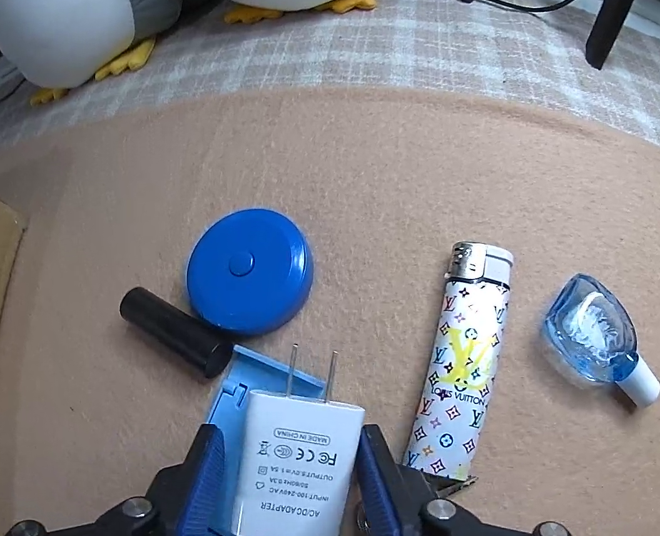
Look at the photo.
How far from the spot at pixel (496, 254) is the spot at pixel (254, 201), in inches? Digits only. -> 4.0
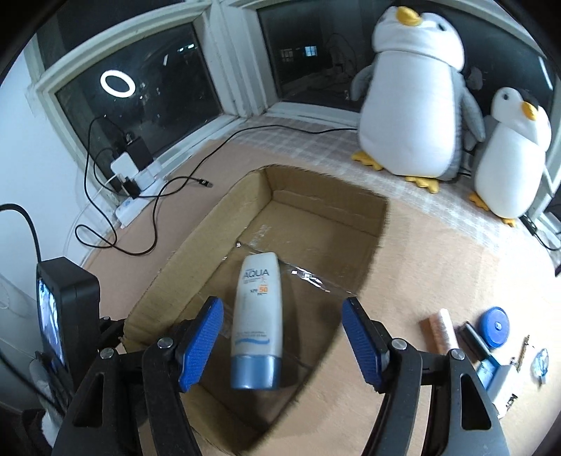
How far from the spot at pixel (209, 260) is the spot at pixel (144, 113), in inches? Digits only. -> 16.2
